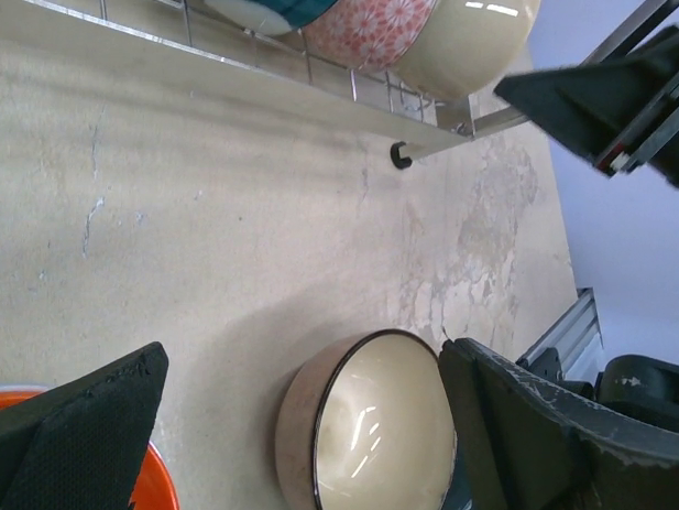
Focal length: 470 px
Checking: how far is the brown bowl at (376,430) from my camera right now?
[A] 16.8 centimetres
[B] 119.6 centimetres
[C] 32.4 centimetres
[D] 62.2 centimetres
C
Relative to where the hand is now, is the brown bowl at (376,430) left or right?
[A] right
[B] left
A
